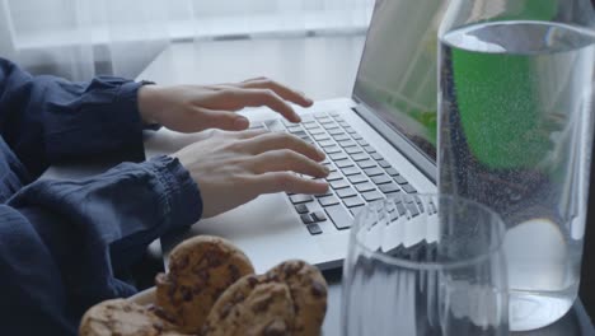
The vector from the laptop keyboard at x=345, y=173 to the shirt cuff at x=177, y=191 has a length of 23.2 centimeters.
